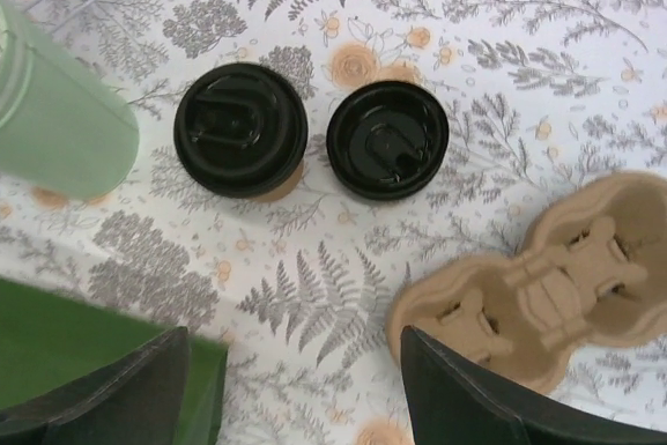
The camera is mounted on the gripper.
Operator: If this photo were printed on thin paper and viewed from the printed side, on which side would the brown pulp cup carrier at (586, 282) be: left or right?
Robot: right
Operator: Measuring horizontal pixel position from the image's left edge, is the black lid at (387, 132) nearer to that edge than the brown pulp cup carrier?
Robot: yes
